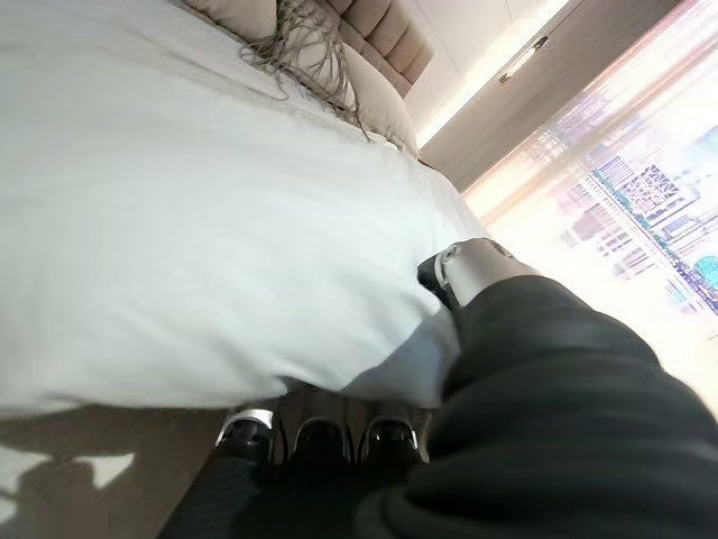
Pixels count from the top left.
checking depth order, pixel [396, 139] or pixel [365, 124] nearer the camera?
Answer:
The nearer one is pixel [365, 124].
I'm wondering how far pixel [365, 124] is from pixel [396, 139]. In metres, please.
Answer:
That's roughly 0.26 m.
